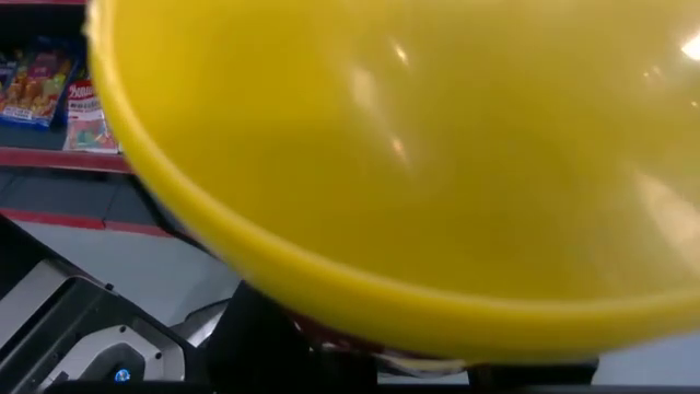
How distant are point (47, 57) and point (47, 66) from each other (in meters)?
0.026

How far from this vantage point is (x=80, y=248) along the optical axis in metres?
1.188

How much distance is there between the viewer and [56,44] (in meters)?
0.836

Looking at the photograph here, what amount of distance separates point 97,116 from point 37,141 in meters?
0.164

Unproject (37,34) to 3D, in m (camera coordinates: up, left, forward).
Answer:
(0.397, 0.743, 0.861)

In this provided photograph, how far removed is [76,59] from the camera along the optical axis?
815 mm

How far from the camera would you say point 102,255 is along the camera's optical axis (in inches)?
46.12

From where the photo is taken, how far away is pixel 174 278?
1.119 metres

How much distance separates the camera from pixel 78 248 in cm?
118.9

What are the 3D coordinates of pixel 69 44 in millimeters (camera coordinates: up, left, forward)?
(361, 645, 831)

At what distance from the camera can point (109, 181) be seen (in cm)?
119.7

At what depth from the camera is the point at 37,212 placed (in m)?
1.194

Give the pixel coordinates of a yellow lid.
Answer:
(416, 164)
